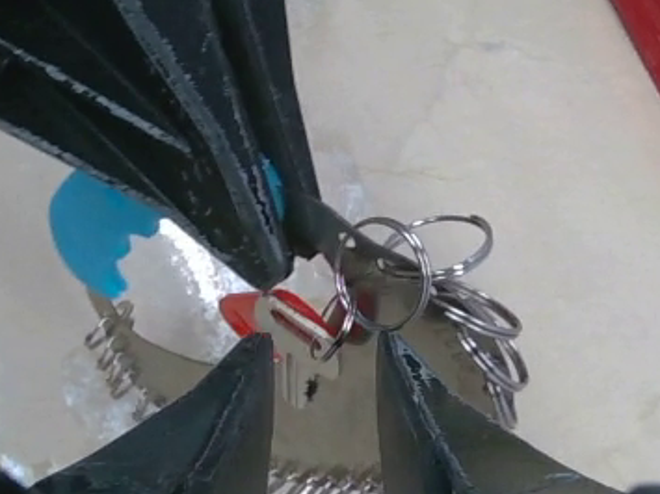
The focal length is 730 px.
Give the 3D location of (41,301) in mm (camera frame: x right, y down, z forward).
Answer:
(-138, 26, 348)

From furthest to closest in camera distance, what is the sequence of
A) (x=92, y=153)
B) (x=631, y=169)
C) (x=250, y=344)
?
(x=631, y=169)
(x=92, y=153)
(x=250, y=344)

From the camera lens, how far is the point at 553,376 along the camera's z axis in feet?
1.237

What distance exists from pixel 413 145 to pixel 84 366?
20.7 cm

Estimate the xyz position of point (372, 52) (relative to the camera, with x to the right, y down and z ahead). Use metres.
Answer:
(0.024, -0.111, 0.422)

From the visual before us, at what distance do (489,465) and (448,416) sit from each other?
1.7 cm

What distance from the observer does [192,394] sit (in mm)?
106

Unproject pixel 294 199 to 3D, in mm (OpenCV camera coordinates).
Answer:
(-8, -10, 157)

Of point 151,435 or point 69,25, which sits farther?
point 69,25

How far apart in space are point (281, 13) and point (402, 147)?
269 millimetres

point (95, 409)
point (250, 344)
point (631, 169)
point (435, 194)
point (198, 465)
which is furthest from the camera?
point (631, 169)

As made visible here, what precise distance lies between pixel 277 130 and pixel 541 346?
273 mm

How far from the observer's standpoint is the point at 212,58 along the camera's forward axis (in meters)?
0.130

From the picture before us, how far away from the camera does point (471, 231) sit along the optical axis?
396mm

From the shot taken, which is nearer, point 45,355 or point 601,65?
point 45,355

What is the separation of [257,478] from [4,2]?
99mm

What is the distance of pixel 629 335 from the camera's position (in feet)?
1.283

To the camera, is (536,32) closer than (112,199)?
No

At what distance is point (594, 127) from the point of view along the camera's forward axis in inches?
16.94

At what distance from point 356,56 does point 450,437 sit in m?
0.355

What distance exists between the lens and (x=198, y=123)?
13.8cm

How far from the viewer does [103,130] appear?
159mm

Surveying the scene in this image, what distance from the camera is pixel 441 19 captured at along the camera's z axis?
0.437 meters
